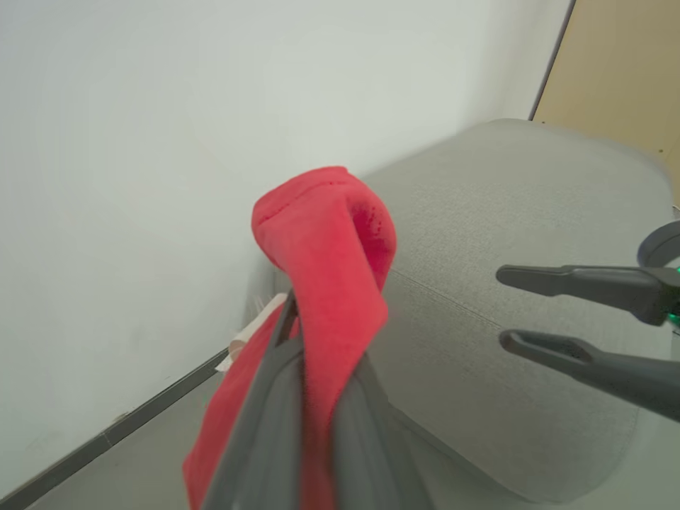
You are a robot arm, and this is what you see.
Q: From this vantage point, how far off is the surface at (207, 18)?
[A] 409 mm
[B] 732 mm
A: A
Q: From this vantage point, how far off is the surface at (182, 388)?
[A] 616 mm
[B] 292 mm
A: A
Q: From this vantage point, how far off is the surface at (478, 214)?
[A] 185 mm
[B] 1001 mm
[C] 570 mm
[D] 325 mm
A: C
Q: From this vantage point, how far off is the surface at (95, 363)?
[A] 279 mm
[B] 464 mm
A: B
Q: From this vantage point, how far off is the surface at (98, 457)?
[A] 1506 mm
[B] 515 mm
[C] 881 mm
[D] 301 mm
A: B
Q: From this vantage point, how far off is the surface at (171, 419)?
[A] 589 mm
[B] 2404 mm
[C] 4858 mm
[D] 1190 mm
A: A
